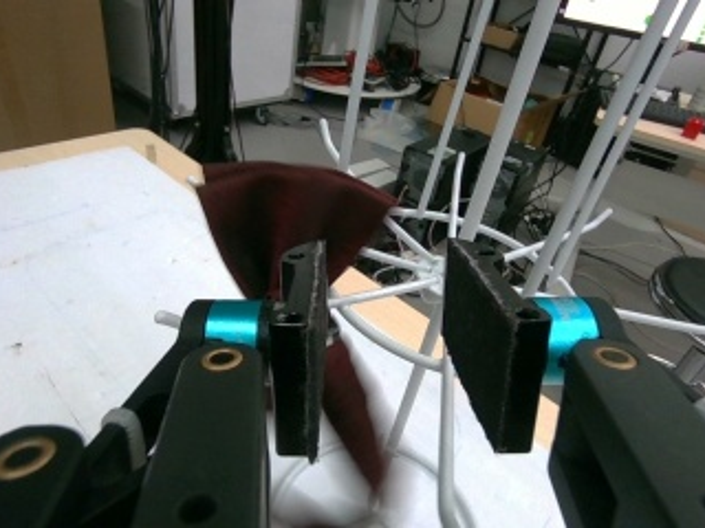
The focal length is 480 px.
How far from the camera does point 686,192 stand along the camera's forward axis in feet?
5.093

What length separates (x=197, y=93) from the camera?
1453 millimetres

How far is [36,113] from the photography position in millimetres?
1764

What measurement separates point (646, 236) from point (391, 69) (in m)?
1.834

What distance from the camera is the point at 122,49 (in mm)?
2223

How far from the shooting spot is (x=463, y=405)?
15.43 inches

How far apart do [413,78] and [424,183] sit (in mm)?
1843

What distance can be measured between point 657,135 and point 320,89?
2075 millimetres

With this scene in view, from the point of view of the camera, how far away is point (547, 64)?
2.643 meters

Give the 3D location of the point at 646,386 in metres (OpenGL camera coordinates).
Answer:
(0.038, -0.016, -0.063)

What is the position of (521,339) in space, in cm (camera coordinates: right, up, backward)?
(2.6, -1.2, -7.5)

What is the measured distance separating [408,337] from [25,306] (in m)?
0.341

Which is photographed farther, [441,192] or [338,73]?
[338,73]

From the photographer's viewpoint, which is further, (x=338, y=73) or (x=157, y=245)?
(x=338, y=73)

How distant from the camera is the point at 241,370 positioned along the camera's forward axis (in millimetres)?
65

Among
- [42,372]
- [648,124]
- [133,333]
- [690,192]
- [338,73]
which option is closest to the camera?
[42,372]

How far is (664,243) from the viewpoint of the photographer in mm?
2146
